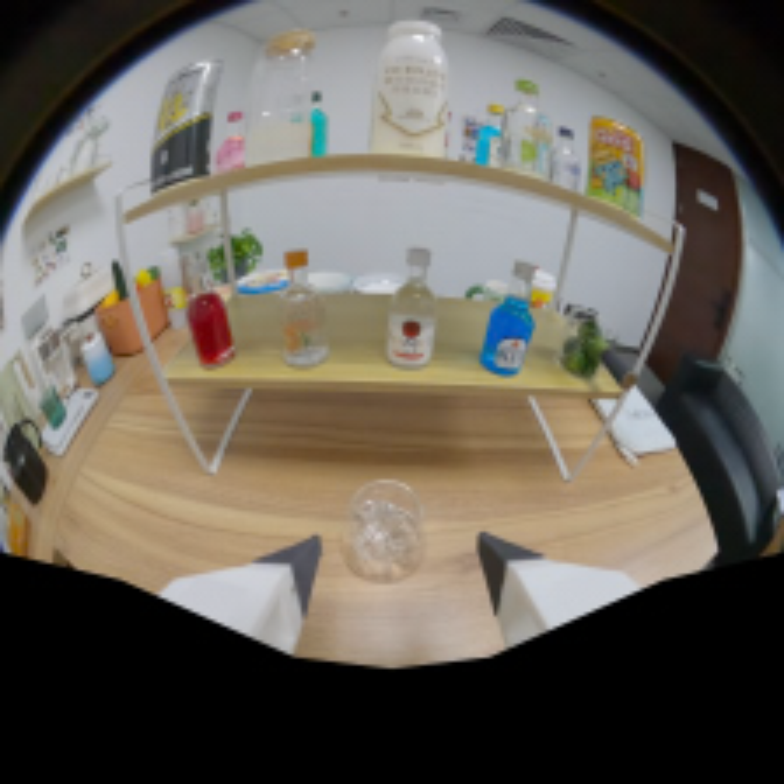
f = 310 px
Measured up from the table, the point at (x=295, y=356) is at 17 centimeters.
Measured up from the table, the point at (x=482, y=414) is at 0 centimeters.
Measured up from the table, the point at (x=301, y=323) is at 20 centimeters.
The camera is 31 centimeters above the table.
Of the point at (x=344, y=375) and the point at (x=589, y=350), the point at (x=344, y=375) is lower.
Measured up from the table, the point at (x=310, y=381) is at 16 centimeters.
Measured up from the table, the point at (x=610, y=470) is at 0 centimeters.
